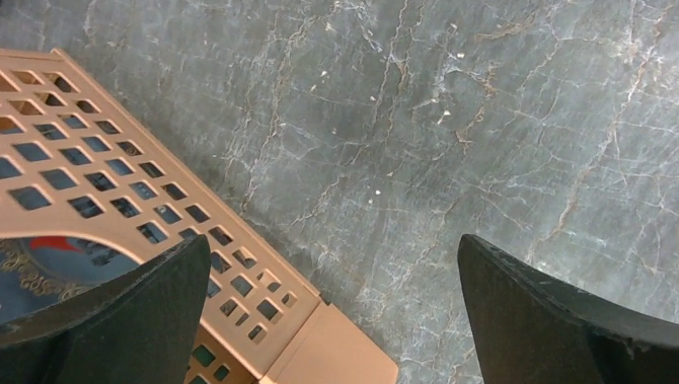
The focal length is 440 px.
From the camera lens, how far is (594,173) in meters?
0.229

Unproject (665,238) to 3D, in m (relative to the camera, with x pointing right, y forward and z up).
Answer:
(0.169, 0.225, -0.024)

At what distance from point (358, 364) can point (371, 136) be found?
0.445 feet

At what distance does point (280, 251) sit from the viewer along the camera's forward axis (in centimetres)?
29.3

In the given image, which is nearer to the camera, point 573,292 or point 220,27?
point 573,292

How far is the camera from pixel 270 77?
0.270 metres

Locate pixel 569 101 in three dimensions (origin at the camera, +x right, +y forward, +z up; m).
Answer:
(0.119, 0.225, 0.047)

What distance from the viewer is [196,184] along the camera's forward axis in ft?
0.960

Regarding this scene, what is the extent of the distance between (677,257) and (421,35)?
0.584 feet

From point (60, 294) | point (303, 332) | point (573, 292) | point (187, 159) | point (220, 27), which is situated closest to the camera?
point (573, 292)

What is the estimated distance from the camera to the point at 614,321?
77 mm

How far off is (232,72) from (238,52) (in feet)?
0.043

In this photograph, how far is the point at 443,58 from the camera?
0.239 metres

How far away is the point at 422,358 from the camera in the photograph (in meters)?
0.280

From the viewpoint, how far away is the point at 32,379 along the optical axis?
6.3 centimetres

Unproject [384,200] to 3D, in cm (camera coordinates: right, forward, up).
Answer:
(2.7, 26.5, -0.5)

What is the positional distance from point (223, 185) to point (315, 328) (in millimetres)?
112

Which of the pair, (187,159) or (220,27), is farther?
(187,159)

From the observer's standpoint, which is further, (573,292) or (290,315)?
(290,315)

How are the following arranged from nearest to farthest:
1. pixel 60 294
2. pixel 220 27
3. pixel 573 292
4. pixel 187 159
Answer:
pixel 573 292 < pixel 60 294 < pixel 220 27 < pixel 187 159

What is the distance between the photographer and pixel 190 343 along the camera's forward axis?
0.129 meters

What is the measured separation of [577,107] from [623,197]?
0.173 feet

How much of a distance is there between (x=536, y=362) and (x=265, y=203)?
0.220 m
